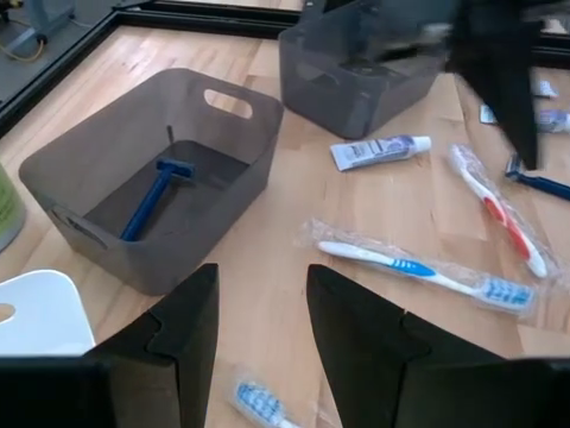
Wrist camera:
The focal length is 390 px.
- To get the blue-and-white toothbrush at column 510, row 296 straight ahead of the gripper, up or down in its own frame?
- In the gripper frame, the vertical direction toward the blue-and-white toothbrush at column 510, row 296 is down.
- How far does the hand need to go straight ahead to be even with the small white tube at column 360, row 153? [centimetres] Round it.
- Depth-wise, along the approach, the small white tube at column 360, row 153 lies in front of the fingers by 31 cm.
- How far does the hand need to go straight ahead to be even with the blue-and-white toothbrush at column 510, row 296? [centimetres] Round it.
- Depth-wise, along the approach, the blue-and-white toothbrush at column 510, row 296 lies in front of the fingers by 15 cm.
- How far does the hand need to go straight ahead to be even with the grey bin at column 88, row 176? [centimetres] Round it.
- Depth-wise, along the approach, the grey bin at column 88, row 176 lies in front of the fingers by 24 cm.
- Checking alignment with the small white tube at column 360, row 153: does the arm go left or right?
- To grasp the small white tube at column 360, row 153, the jaws have to slide right.
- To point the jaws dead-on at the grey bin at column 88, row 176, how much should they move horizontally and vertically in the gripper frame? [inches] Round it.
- To center the grey bin at column 88, row 176 on the tool axis, the gripper moves 5 in to the left and 1 in down.
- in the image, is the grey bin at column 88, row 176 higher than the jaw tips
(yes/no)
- Yes.
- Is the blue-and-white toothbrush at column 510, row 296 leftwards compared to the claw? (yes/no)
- no
